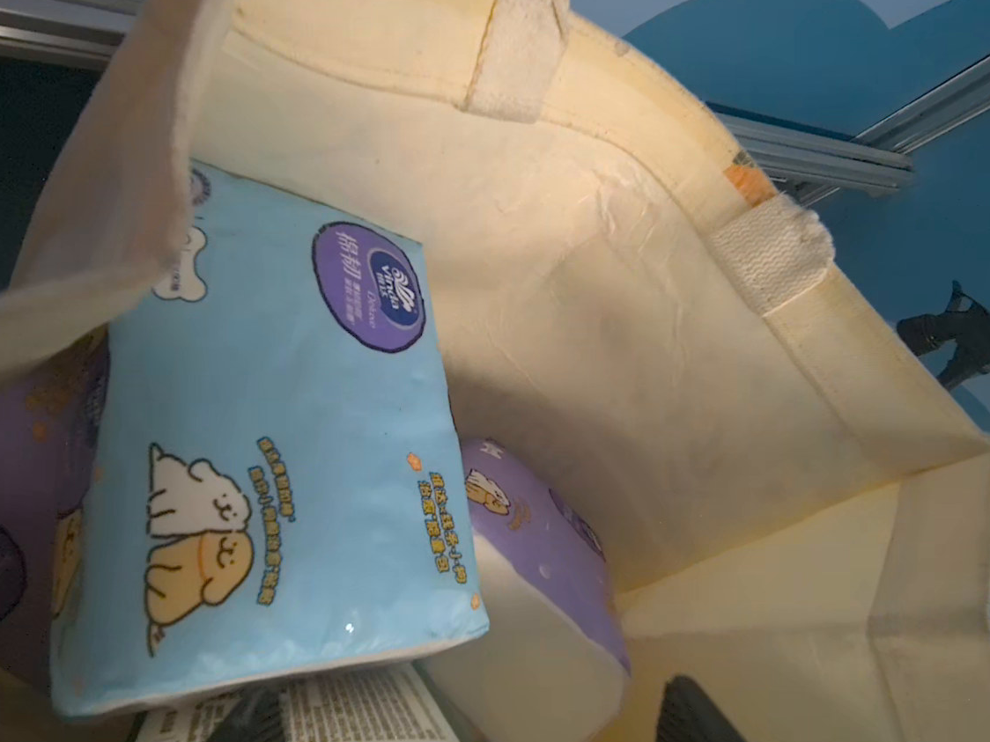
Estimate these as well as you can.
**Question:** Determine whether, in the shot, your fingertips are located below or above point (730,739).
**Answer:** above

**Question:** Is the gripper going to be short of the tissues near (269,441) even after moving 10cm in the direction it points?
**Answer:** no

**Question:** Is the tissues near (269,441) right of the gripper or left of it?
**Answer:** left

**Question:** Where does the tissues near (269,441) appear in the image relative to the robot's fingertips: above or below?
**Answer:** above

